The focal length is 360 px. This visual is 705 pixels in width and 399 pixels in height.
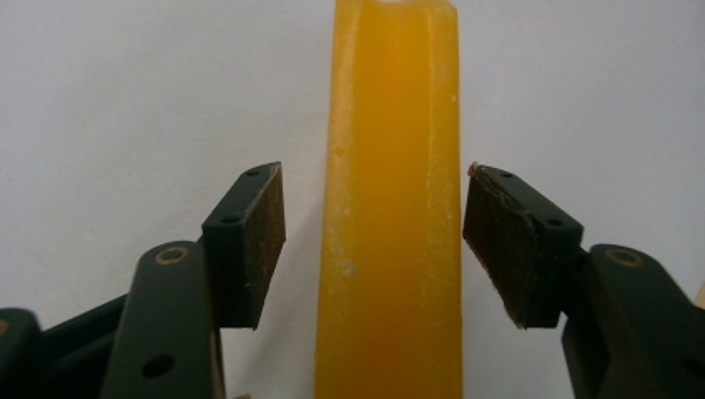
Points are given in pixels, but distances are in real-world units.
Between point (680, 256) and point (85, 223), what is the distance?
241mm

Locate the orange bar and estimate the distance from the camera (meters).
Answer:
(391, 200), 0.080 meters

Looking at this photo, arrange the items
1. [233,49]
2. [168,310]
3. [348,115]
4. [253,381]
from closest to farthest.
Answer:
1. [168,310]
2. [348,115]
3. [253,381]
4. [233,49]

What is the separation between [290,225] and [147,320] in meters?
0.085

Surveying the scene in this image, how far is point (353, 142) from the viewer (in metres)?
0.084

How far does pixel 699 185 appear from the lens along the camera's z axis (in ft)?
0.517

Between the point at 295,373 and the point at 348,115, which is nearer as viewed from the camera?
the point at 348,115

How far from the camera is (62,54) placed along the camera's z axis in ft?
0.483

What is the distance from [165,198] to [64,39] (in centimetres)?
8.1

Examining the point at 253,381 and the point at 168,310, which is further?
the point at 253,381

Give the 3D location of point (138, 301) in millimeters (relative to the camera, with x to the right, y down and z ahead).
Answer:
(-36, 17, 61)

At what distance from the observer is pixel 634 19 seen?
171 mm

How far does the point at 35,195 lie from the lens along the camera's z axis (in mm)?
137

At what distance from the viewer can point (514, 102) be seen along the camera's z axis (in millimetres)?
158

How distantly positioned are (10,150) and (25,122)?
1.2 centimetres

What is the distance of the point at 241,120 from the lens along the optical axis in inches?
5.80

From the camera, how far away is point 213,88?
149 millimetres

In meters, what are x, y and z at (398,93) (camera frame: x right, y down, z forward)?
(0.011, -0.025, 0.086)
